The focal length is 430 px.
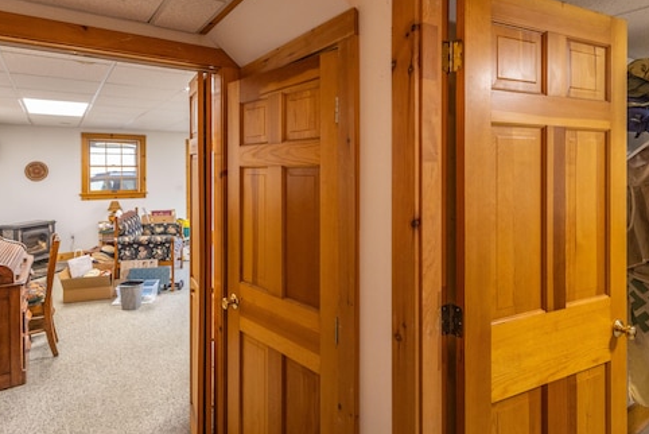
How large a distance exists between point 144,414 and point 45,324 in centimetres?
147

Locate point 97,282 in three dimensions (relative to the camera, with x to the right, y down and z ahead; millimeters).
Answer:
(-2760, 791, 5149)

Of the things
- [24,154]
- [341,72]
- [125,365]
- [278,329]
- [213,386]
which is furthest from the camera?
[24,154]

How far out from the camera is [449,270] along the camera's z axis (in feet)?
4.38

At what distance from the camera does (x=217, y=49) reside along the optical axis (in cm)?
216

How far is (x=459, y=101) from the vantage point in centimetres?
126

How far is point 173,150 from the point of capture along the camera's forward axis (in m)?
8.15

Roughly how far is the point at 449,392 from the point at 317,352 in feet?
1.66

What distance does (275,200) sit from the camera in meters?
1.83

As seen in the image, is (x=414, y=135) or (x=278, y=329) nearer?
(x=414, y=135)

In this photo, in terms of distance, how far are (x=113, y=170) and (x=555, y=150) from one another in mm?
7821

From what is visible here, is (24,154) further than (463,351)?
Yes

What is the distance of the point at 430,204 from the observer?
1.27 metres

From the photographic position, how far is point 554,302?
1492 mm

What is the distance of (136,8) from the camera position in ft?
5.98

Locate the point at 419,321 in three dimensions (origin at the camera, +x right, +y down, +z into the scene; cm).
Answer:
(27, 30, 127)

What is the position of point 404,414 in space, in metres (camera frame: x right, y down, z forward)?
(0.24, 0.58, 1.29)

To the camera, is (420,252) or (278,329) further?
(278,329)

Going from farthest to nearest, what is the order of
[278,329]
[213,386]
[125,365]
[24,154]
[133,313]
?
[24,154] → [133,313] → [125,365] → [213,386] → [278,329]

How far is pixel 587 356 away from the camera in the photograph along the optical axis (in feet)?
5.24

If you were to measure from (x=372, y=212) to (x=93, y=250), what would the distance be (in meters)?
6.70

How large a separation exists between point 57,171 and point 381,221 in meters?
7.46

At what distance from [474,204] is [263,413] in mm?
1348
